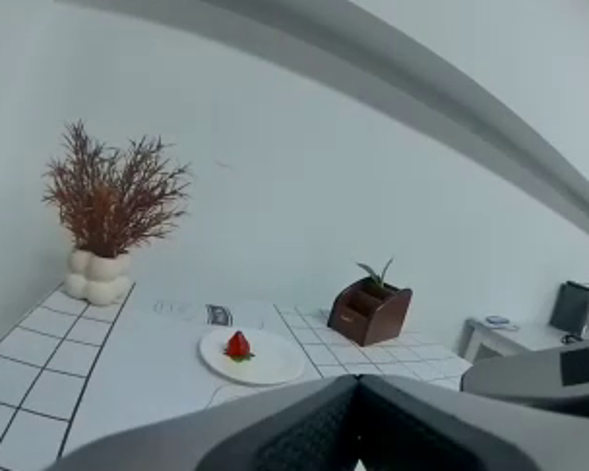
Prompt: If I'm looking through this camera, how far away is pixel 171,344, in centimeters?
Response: 39.7 cm.

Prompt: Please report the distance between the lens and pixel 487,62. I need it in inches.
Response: 25.3 in.

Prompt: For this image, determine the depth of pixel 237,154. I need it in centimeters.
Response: 68.6 cm.

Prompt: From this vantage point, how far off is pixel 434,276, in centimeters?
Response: 87.9 cm.

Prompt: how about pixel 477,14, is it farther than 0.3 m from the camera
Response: Yes.

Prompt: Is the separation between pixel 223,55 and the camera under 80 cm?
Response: Yes.

